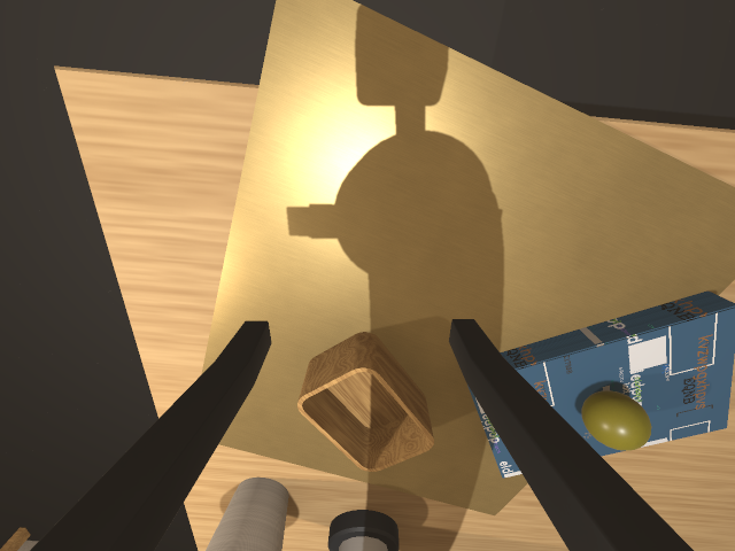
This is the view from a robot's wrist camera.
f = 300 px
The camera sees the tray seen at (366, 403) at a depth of 29 cm.
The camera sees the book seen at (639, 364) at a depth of 24 cm.
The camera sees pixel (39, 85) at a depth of 92 cm.
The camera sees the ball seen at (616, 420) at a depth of 22 cm.
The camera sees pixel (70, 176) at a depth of 103 cm.
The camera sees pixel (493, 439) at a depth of 28 cm.
